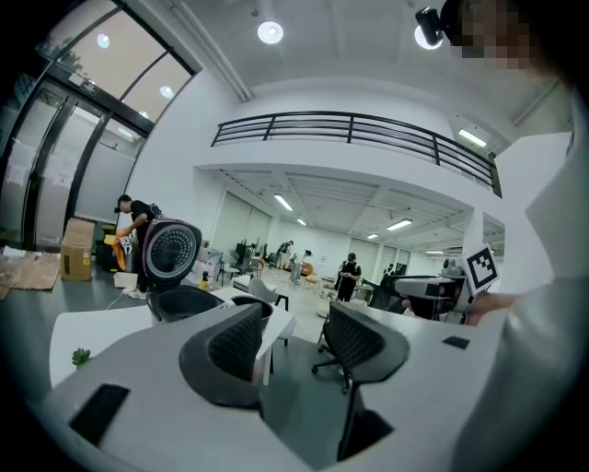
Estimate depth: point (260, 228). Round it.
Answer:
approximately 5.2 meters
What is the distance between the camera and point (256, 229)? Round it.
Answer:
approximately 5.1 meters
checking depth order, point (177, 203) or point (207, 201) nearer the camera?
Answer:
point (177, 203)
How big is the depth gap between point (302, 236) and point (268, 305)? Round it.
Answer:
approximately 4.6 meters
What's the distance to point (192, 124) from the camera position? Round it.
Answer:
approximately 2.1 meters
